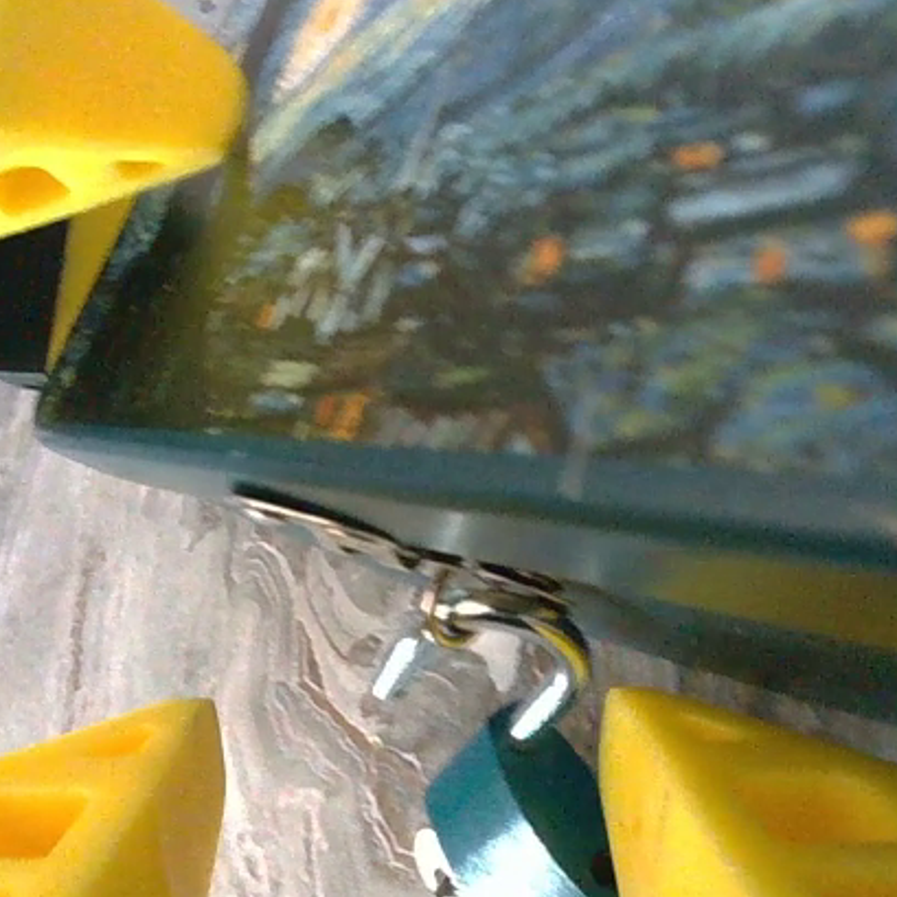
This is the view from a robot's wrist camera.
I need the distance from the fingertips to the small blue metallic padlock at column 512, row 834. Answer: roughly 1.8 cm
